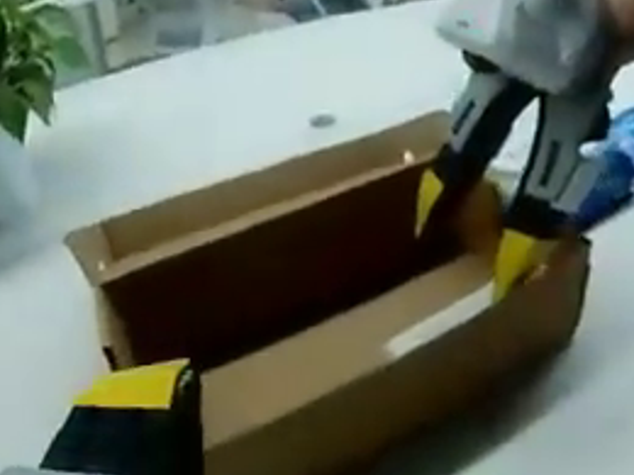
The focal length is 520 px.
Tell me how far into the scene the shoe box @ [323, 317] sits, measured from the camera. Roughly is fine. 0.40 meters
distance from camera to the spot at [457, 373]? Roughly is fine. 0.28 meters
Answer this for the image: the spot at [501, 188] closer to the camera than the spot at [201, 215]? yep
The spot at [276, 364] nearer to the lens than the spot at [25, 91]? yep
Give me the depth of the spot at [423, 473]. Roughly is fine. 0.28 meters
Camera distance of the spot at [362, 339]? Roughly is fine. 0.38 meters
Distance of the spot at [423, 473] relative to the shoe box @ [323, 317]? Roughly is fine. 0.15 meters
what is distance between the spot at [276, 364] and the spot at [201, 215]
Roughly is fine. 0.18 meters
